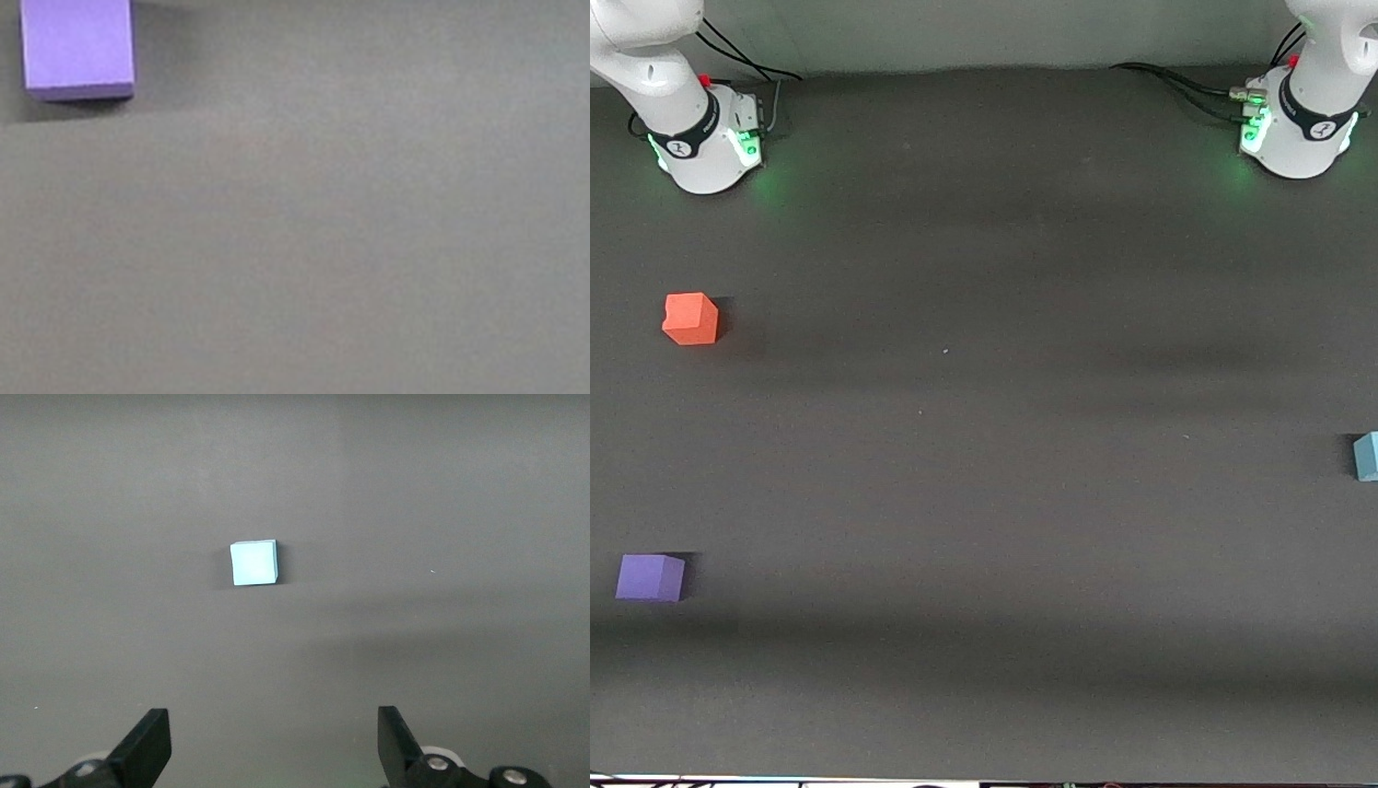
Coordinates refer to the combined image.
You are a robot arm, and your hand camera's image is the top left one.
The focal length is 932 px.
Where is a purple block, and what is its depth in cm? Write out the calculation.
Location: (77, 32)
Edge pixels: (22, 41), (133, 36)
Size in the image = sqrt((133 - 22)^2 + (41 - 36)^2) = 111 px
Real size ≈ 6.3 cm
Distance from the camera = focal length * real size / size in the image = 932 * 6.3 / 111 = 52.9 cm
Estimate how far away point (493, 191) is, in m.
0.596
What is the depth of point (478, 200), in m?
0.596
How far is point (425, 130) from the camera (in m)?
0.591
